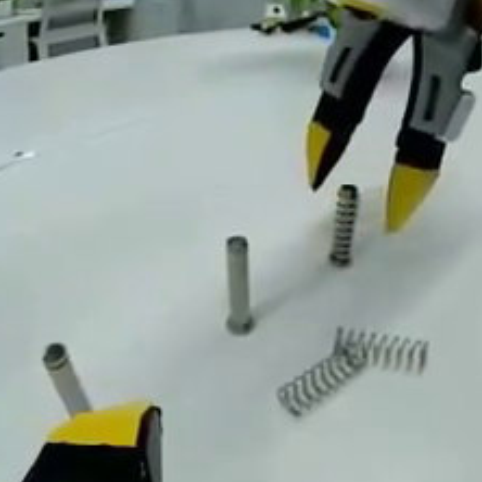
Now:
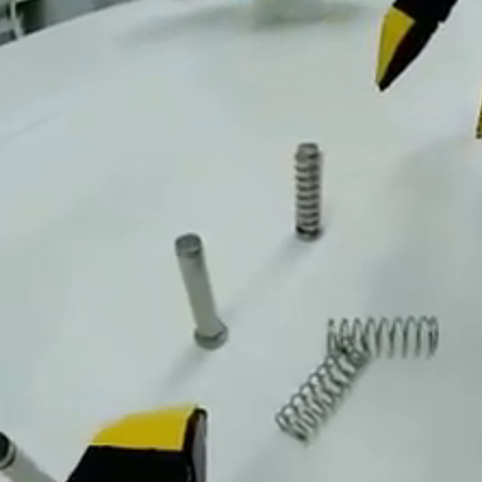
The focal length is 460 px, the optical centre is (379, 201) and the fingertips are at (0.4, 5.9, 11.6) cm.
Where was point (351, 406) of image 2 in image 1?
[345, 398]
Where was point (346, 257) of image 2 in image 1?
[369, 284]
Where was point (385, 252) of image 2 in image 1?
[402, 286]
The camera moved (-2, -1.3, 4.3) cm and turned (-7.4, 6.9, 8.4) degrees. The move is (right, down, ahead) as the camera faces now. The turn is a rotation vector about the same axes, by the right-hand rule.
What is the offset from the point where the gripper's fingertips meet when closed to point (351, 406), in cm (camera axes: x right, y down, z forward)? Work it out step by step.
Match in image 1: (345, 398)
Lens distortion: noticeable, but triangulation still works here
With the camera's turn undone = (345, 398) rotated by (7.4, -6.9, -8.4) degrees = (316, 340)
Parallax in y = 340 - 406 = -66 px
Pixels from centre = 340 - 201 = 139 px
Depth = (focal length × move down - pixels from centre × move ahead) / parallax = (460 × (-1.3) - 139 × 4.3) / (-66) = (-598 - 597.7) / (-66) = -1195.7 / (-66) = 18.1 cm
Right of the camera ≈ -1.2 cm
Down from the camera ≈ 8.7 cm
Offset = (right, down, depth) - fingertips = (-1.2, 8.7, 18.1) - (0.4, 5.9, 11.6) = (-1.6, 2.8, 6.5) cm
Would the fingertips close on that exact spot? no
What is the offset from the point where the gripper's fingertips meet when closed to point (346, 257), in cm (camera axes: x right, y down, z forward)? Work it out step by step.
Match in image 1: (369, 284)
Lens distortion: small
With the camera's turn undone = (369, 284) rotated by (7.4, -6.9, -8.4) degrees = (322, 229)
Parallax in y = 229 - 257 = -28 px
Pixels from centre = 229 - 201 = 28 px
Depth = (focal length × move down - pixels from centre × move ahead) / parallax = (460 × (-1.3) - 28 × 4.3) / (-28) = (-598 - 120.4) / (-28) = -718.4 / (-28) = 25.7 cm
Right of the camera = (x - centre x) × depth / focal length = (346 - 379) × 25.7 / 460 = -1.8 cm
Down from the camera = (y - centre y) × depth / focal length = (257 - 201) × 25.7 / 460 = 3.1 cm
Offset = (right, down, depth) - fingertips = (-1.8, 3.1, 25.7) - (0.4, 5.9, 11.6) = (-2.2, -2.8, 14.1) cm
Would the fingertips close on that exact spot? no
